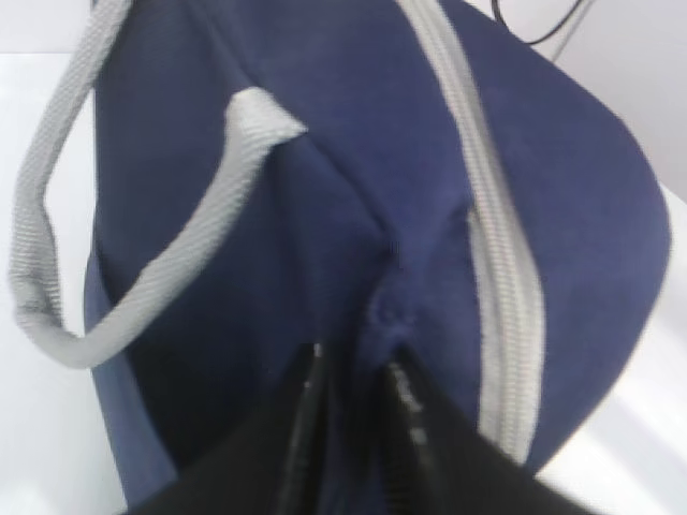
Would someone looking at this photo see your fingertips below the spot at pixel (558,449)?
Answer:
No.
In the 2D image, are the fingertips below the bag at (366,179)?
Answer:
Yes.
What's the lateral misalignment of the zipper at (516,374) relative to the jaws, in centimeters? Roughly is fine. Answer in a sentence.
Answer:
The side offset from the fingertips to the zipper at (516,374) works out to 3cm right.
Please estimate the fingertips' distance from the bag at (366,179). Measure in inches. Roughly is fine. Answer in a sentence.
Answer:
The gap from the gripper tips to the bag at (366,179) is around 2in.
